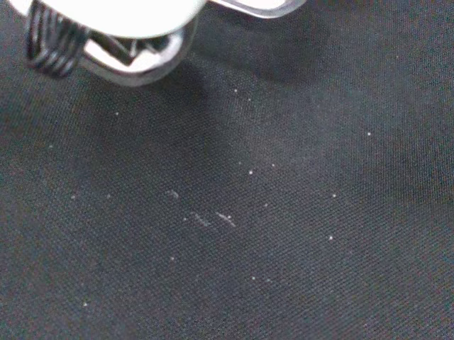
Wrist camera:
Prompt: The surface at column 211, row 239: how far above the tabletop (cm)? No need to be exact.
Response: 0

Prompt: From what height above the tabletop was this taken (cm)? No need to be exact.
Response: 11

